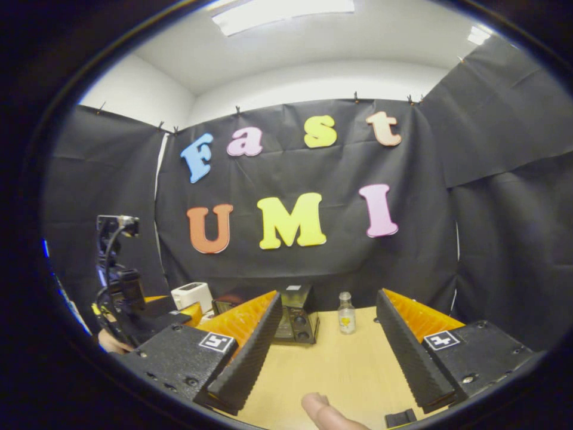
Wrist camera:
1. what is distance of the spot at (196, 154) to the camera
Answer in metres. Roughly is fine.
about 1.17 metres
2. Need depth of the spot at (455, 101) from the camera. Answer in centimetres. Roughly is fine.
about 58 centimetres
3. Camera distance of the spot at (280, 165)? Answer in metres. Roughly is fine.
about 1.10 metres
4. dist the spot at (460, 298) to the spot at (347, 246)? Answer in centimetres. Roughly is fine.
about 81 centimetres
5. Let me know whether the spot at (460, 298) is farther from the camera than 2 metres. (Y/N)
N
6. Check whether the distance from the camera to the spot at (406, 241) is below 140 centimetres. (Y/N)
Y
